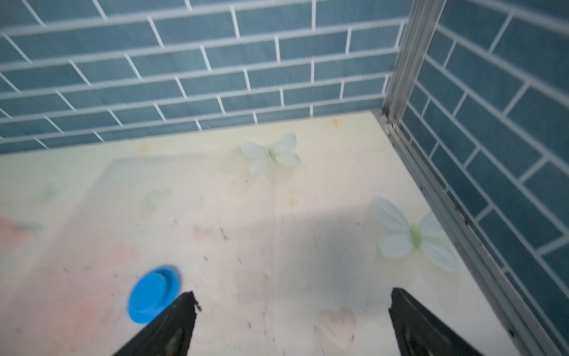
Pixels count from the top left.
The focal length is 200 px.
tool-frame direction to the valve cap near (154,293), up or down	down
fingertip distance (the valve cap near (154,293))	195 millimetres
